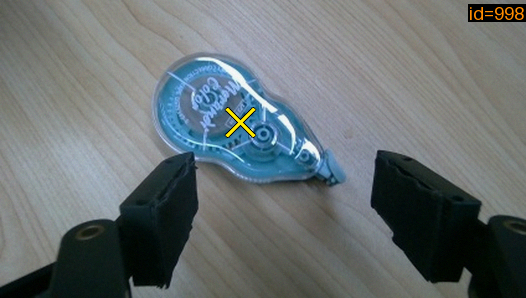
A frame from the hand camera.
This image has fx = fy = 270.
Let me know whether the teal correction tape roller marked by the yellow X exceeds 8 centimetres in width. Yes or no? no
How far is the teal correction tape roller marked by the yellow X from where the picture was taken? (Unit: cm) Maybe 11.9 centimetres.
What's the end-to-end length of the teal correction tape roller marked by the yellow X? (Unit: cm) Roughly 7.5 centimetres at its longest.
